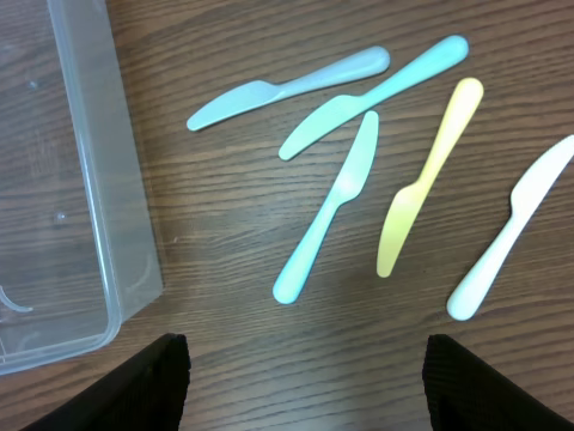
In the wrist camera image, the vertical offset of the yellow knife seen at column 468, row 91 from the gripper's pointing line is 3.2 cm up.
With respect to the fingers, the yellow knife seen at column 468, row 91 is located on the right.
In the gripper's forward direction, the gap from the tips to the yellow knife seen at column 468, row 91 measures 24.9 cm.
